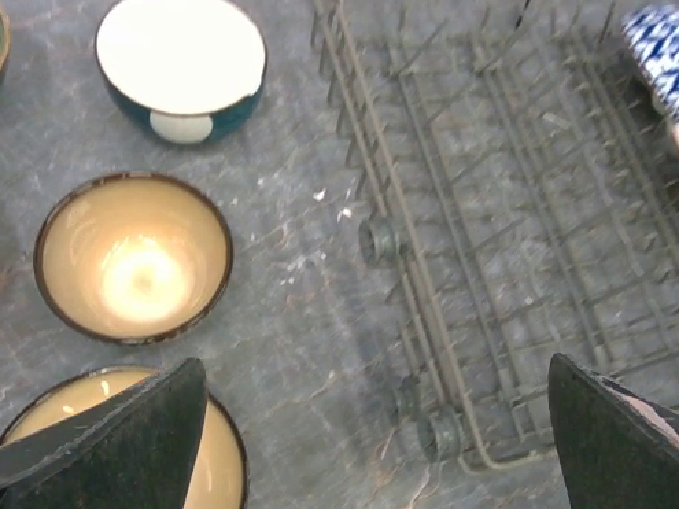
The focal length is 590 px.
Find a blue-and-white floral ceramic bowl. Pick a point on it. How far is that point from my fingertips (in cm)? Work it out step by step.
Where the fingertips would meet: at (374, 371), depth ≈ 14.9 cm
Blue-and-white floral ceramic bowl: at (181, 51), depth ≈ 40.9 cm
Ahead = object depth − fingertip depth = 40.9 − 14.9 = 26.0 cm
Right of the fingertips ≈ -13.7 cm
Down from the fingertips ≈ -18.9 cm
Straight-line distance = √(ahead² + right² + down²) = √(26.0² + (-13.7)² + (-18.9)²) = 34.9 cm
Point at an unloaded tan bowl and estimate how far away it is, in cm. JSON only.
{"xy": [132, 250], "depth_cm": 39.7}
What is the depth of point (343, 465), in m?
0.393
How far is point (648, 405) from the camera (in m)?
0.109
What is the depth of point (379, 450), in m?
0.402
